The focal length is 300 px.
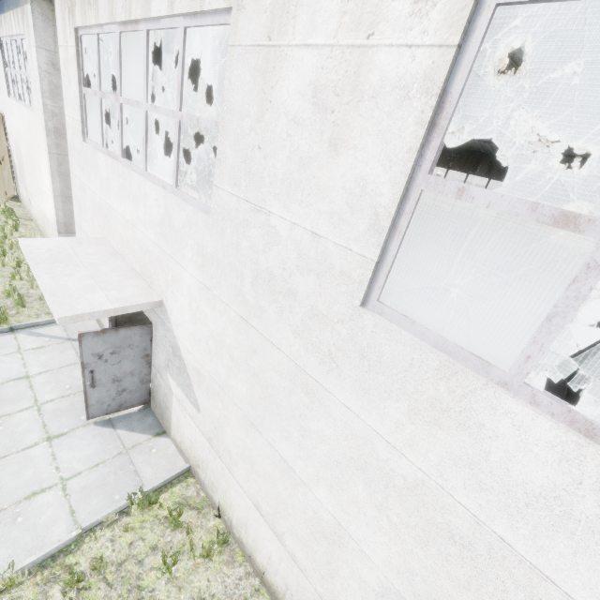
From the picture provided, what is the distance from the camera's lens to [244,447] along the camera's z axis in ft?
14.0

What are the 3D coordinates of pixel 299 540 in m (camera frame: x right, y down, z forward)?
(-0.01, 2.99, 3.74)

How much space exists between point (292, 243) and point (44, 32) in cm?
1127

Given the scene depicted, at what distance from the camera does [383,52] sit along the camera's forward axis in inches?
80.7

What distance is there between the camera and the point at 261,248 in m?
3.28

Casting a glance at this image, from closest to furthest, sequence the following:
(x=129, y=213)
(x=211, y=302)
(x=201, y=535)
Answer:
(x=211, y=302), (x=201, y=535), (x=129, y=213)

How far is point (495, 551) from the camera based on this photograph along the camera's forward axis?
6.94ft

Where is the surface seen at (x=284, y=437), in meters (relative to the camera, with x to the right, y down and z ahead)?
(-0.18, 1.64, 3.58)

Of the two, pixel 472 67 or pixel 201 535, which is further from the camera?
pixel 201 535

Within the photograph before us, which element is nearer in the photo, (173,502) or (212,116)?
(173,502)

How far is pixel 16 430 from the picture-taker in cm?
573

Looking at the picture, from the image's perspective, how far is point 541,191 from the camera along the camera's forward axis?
45.5ft

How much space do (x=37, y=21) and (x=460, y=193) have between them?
1244cm

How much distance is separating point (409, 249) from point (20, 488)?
18.8m

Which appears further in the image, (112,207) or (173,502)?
(112,207)

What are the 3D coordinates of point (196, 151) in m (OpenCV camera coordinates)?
(-3.46, -4.96, 10.02)

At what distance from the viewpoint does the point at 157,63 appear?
821 cm

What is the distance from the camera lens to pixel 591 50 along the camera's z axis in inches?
200

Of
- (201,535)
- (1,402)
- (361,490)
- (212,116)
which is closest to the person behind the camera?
(361,490)

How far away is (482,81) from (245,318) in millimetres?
9654

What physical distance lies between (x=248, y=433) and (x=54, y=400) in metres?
5.15

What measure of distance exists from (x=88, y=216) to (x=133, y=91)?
3647 mm

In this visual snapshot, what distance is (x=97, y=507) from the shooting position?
4.97 m
